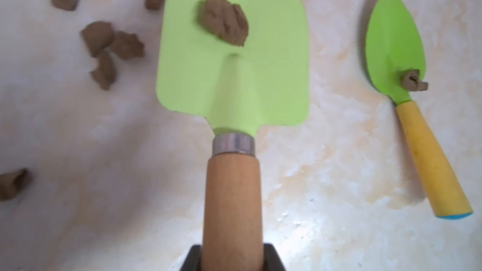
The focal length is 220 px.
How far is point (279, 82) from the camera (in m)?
0.113
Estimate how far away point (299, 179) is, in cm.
20.5
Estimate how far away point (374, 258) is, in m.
0.205
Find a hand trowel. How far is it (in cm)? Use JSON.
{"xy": [394, 46], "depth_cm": 23.7}
